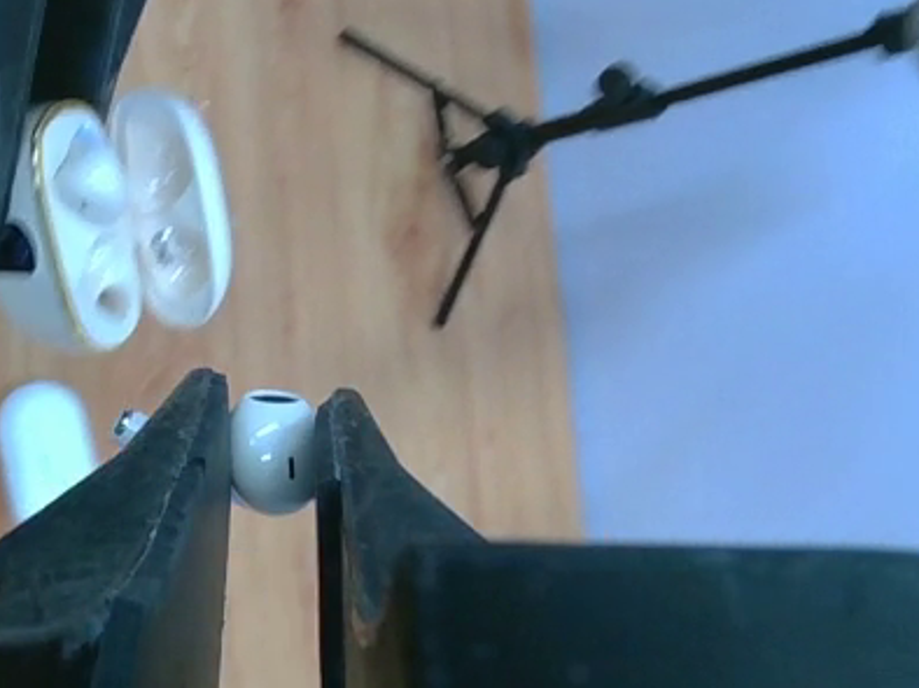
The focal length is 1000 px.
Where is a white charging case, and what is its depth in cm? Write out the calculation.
Pixel: (122, 199)
Edges: (86, 103), (124, 342)
Size in the image = sqrt((124 - 86)^2 + (342 - 103)^2) = 242 px
Real size ≈ 5.2 cm
Depth = focal length * real size / size in the image = 1000 * 5.2 / 242 = 21.5 cm
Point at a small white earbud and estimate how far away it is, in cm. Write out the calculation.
Pixel: (271, 413)
Edges: (272, 390), (272, 514)
Size in the image = 514 - 390 = 124 px
Real size ≈ 1.8 cm
Depth = focal length * real size / size in the image = 1000 * 1.8 / 124 = 14.5 cm
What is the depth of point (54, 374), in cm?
45.2
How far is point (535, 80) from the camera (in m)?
0.741
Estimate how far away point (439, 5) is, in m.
0.675
